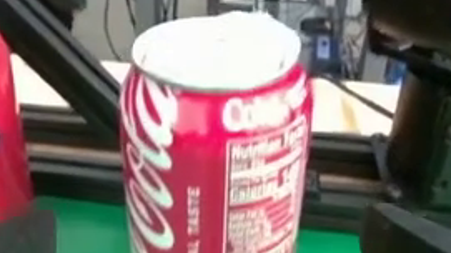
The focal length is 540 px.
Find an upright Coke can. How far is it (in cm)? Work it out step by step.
Location: (213, 183)
Endpoints: (125, 185), (303, 185)
Apparent size = 303 - 125 = 178 px
Real size ≈ 5.9 cm
Distance from the camera = focal length × real size / apparent size = 540 × 5.9 / 178 = 17.9 cm
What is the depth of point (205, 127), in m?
0.16
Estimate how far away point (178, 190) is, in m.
0.17
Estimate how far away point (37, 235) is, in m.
0.09
